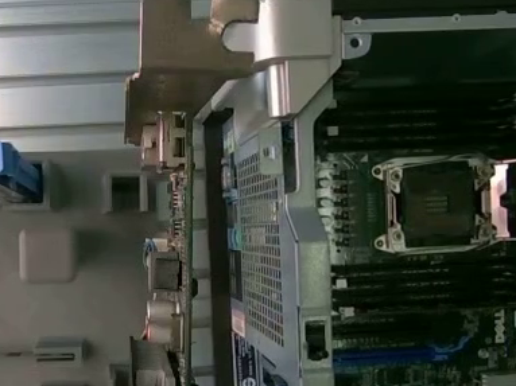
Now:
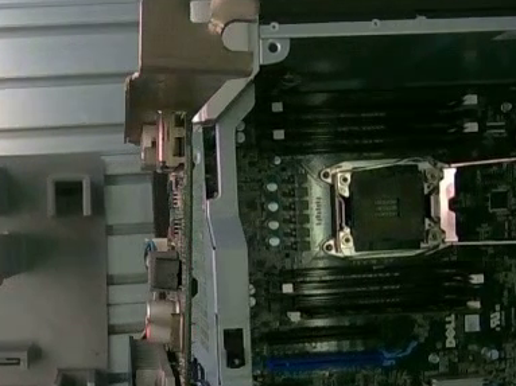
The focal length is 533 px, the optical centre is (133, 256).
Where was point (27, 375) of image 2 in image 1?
[79, 371]
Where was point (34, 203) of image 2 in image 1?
[87, 200]
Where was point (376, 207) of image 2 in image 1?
[427, 203]
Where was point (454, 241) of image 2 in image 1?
[505, 237]
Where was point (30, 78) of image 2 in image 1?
[82, 75]
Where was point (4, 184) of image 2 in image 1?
[57, 181]
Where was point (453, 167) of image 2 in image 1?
[505, 163]
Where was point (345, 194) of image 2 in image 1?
[396, 190]
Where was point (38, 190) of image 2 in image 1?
[92, 186]
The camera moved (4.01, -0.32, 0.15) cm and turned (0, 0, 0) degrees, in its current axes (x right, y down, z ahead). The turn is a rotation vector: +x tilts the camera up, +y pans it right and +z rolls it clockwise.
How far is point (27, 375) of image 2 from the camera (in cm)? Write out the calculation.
Same point in image 1: (79, 371)
Lens distortion: small
Without the rotation = (79, 371) rotated by (0, 0, 0) degrees = (79, 371)
Shift in x = 79 - 27 = 52 px
Pixels from centre = 79 - 133 = -54 px
Depth = (focal length * move right - pixels from centre * move ahead) / shift = (533 * 4.01 - (-54) * 0.15) / 52 = (2137.33 - (-8.1)) / 52 = 2145.43 / 52 = 41.3 cm
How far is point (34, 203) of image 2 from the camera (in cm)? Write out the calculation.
Same point in image 1: (87, 200)
Lens distortion: small
Without the rotation = (87, 200) rotated by (0, 0, 0) degrees = (87, 200)
Shift in x = 87 - 34 = 53 px
Pixels from centre = 87 - 133 = -46 px
Depth = (focal length * move right - pixels from centre * move ahead) / shift = (533 * 4.01 - (-46) * 0.15) / 53 = (2137.33 - (-6.9)) / 53 = 2144.23 / 53 = 40.5 cm
